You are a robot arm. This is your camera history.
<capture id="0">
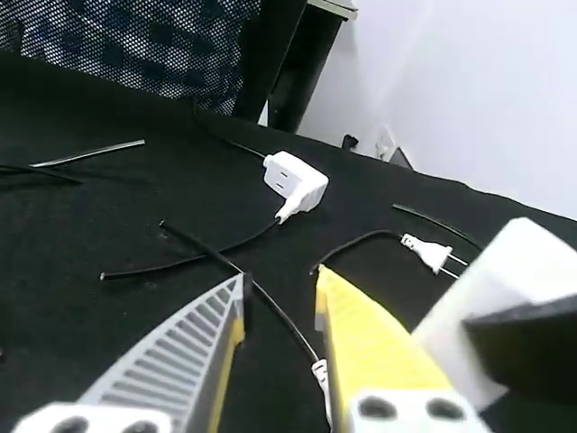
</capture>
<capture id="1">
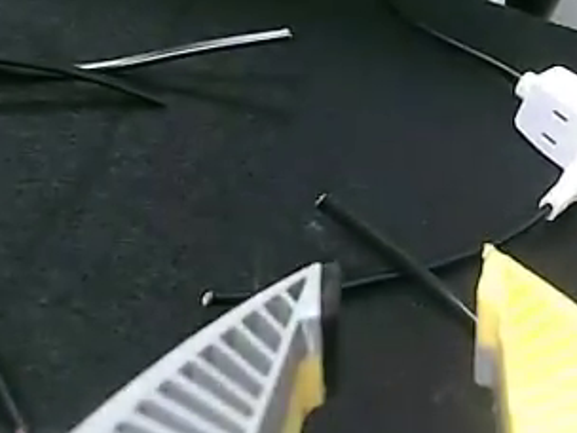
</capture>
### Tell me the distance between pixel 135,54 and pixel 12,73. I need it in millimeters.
approx 43 millimeters

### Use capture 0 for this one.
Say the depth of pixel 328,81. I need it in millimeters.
About 1612 millimeters from the camera.

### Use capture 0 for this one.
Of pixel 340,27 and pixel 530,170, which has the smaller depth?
Closer: pixel 530,170

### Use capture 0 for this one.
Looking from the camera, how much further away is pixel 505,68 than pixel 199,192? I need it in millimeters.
Pixel 505,68 is 747 millimeters farther back.

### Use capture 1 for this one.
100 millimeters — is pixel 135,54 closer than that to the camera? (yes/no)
no

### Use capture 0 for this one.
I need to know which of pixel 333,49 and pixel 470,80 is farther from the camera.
Pixel 333,49, by depth.

